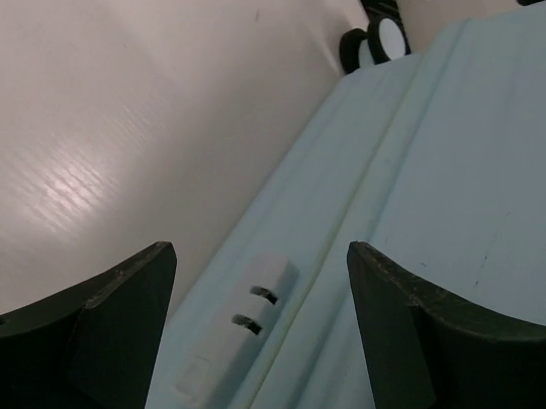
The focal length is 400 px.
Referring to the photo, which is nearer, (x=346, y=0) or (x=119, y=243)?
(x=119, y=243)

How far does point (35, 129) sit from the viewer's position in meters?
0.203

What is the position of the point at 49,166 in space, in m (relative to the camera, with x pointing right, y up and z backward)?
(-0.118, 0.020, -0.207)

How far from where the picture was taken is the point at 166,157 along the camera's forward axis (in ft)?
0.848

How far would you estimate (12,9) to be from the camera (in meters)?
0.196

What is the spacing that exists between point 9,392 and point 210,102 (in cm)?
24.7

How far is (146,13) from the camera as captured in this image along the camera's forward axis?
0.814ft

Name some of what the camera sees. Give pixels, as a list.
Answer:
- small pale block [237, 326]

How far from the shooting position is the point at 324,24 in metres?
0.388

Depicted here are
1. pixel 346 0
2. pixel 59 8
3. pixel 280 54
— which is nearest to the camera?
pixel 59 8

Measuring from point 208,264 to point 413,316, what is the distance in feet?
0.710

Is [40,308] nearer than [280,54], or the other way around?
[40,308]

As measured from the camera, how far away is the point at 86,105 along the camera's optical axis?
0.727 ft

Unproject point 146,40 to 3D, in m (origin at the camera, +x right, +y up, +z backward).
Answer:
(-0.080, 0.103, -0.248)

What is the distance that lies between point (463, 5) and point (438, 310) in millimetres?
464

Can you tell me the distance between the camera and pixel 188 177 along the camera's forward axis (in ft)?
0.888

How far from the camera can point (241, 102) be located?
0.306 m

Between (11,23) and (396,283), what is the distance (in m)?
0.218
